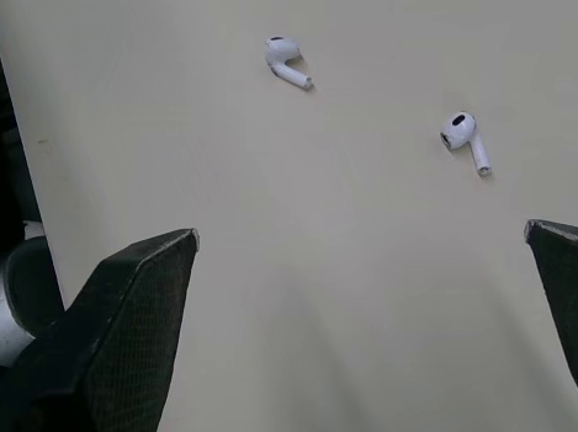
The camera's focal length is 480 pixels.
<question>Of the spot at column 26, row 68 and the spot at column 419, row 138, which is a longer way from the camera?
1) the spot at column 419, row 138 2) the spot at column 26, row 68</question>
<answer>2</answer>
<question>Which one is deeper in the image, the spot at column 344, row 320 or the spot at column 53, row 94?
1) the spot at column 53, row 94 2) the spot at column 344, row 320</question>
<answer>1</answer>
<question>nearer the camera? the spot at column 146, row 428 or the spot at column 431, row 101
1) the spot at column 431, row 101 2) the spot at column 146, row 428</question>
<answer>2</answer>
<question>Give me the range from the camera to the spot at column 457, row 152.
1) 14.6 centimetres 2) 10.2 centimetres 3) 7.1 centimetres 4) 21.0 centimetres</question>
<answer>4</answer>
